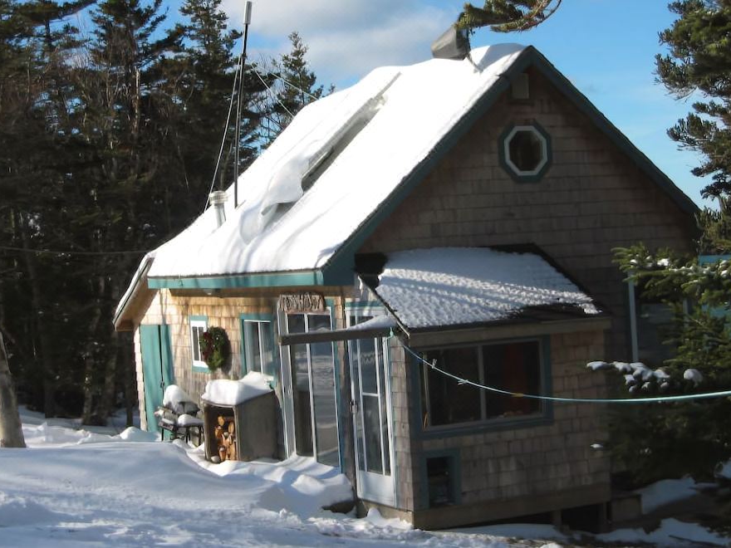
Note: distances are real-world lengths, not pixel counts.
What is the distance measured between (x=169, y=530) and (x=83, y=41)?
84.2 ft

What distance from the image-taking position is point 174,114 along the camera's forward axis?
2957 cm

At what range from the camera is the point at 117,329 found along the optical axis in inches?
781

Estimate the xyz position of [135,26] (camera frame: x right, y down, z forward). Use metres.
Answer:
(-7.36, -7.92, 31.25)

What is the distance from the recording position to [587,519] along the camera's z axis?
1200 centimetres

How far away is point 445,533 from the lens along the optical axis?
10.6 m

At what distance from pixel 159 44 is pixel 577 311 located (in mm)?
23908

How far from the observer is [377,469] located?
11.3 metres

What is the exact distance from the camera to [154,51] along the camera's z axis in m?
31.7

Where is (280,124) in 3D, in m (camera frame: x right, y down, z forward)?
(-3.08, -5.40, 35.34)

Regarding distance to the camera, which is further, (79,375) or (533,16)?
(79,375)

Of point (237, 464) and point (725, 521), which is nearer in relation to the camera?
point (725, 521)

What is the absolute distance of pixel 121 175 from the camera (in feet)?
95.3

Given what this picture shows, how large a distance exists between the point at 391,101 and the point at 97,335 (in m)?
17.3

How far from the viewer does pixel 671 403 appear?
7.79 m

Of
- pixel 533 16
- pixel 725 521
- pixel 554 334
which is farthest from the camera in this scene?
pixel 554 334

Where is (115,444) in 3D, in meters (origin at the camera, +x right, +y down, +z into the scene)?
(-3.46, 2.36, 13.46)

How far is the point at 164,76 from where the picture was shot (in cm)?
3115

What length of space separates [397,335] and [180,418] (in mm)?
6242

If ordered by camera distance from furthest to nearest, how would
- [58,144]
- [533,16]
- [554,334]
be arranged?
[58,144], [554,334], [533,16]

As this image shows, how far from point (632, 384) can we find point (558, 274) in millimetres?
4179

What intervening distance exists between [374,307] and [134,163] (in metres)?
19.4

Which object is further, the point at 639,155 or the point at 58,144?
the point at 58,144
